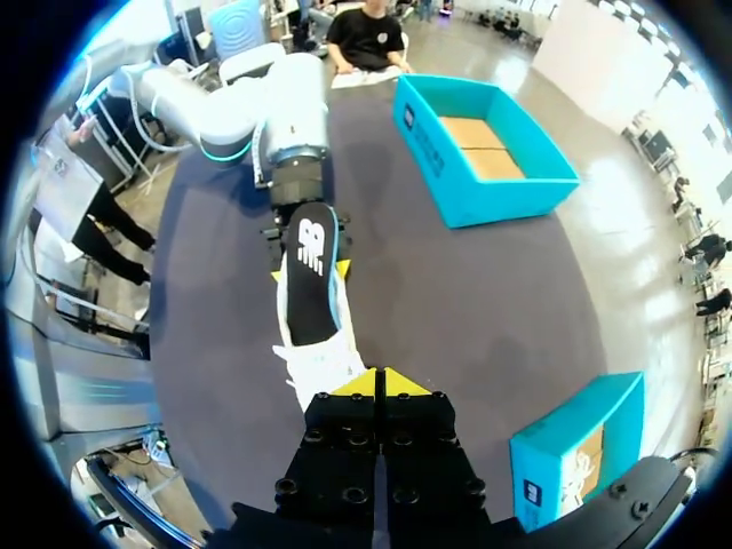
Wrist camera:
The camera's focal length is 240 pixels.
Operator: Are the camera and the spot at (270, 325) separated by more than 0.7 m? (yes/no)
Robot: No
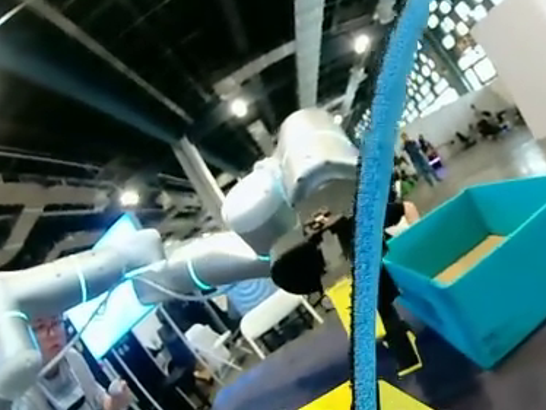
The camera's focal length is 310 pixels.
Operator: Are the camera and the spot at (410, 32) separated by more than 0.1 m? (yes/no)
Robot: No
